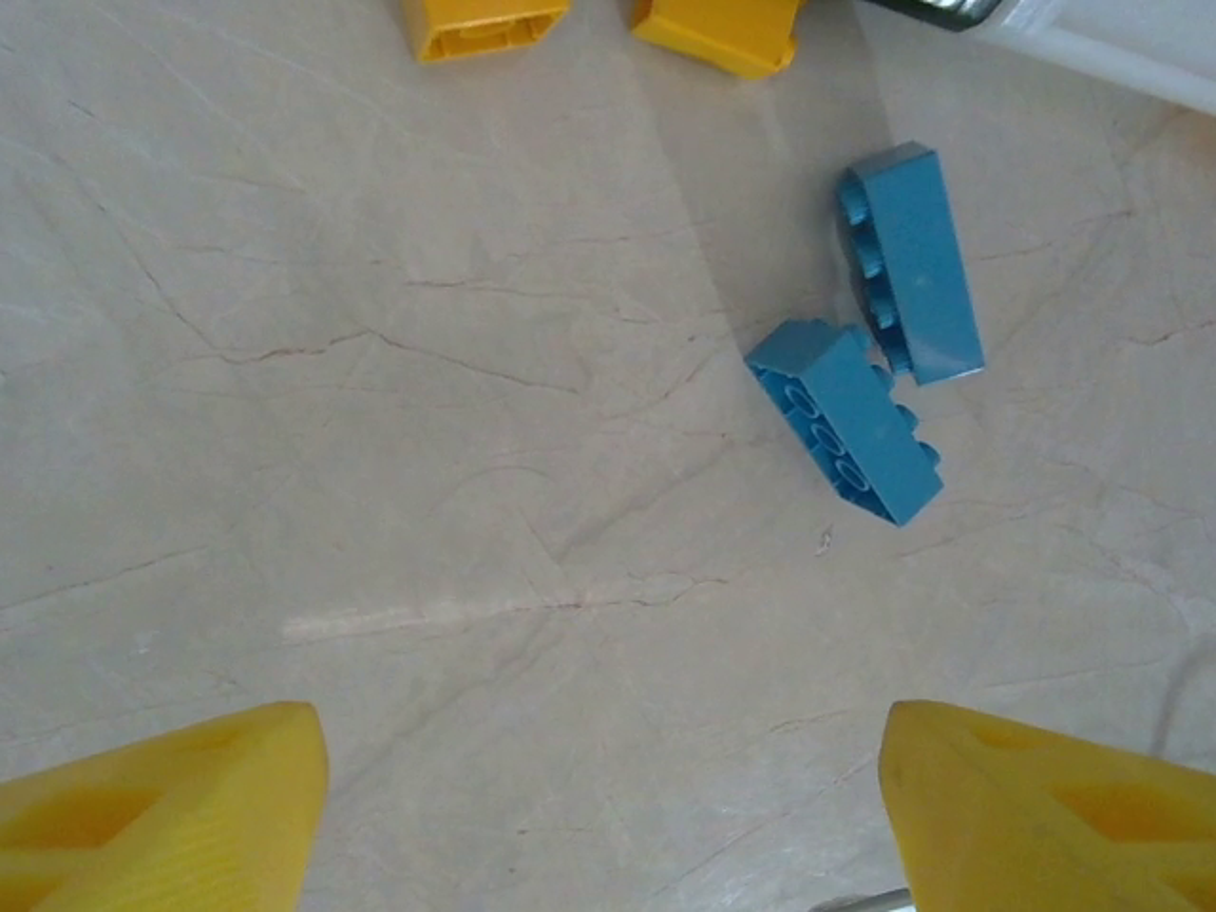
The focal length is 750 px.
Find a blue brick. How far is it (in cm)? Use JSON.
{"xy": [812, 369], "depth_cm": 20.2}
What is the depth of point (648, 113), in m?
0.202
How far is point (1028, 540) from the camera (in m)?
0.288
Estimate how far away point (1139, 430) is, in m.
0.292
